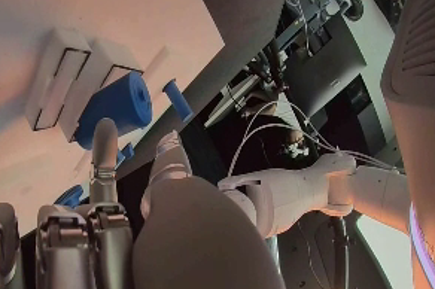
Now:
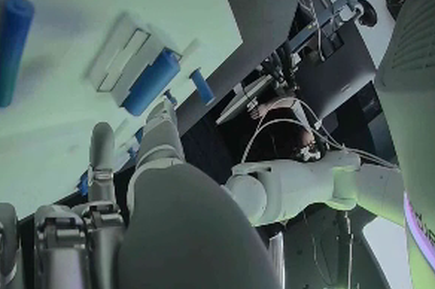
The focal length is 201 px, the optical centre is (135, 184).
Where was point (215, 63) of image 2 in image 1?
[193, 71]
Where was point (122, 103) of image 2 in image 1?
[73, 137]
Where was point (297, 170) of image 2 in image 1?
[288, 180]
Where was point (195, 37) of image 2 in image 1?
[165, 45]
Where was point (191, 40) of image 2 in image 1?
[159, 50]
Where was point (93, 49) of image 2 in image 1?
[20, 83]
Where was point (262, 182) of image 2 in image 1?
[251, 197]
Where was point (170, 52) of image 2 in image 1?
[125, 69]
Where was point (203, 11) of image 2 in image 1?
[169, 12]
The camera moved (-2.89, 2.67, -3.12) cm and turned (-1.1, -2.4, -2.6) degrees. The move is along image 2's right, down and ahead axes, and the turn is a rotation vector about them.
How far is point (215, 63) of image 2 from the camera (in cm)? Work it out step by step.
In image 1: (193, 71)
Lens distortion: too large to triangulate
Depth by eye: about 29.9 cm
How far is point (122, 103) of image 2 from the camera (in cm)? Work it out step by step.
In image 1: (73, 137)
Lens distortion: too large to triangulate
Depth by eye: about 18.5 cm
